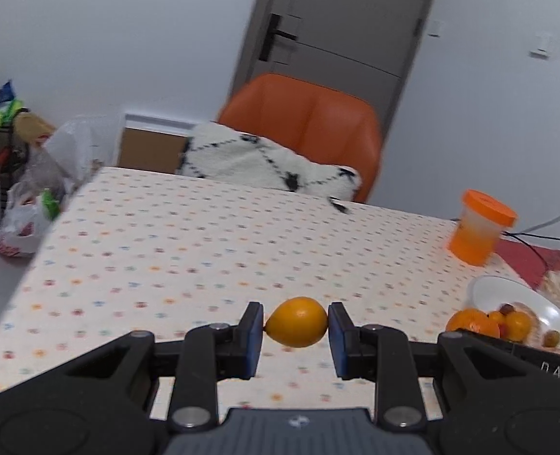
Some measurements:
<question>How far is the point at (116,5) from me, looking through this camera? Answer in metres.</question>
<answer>Around 1.283 metres.</answer>
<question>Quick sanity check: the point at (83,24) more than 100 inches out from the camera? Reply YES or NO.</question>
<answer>NO.</answer>
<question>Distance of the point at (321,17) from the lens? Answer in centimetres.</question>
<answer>150.9 centimetres or so.</answer>
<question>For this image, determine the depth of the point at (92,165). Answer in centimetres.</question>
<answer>138.2 centimetres.</answer>
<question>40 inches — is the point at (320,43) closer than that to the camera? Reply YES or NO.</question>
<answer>NO.</answer>
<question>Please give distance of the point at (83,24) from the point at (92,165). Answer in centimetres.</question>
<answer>67.8 centimetres or so.</answer>
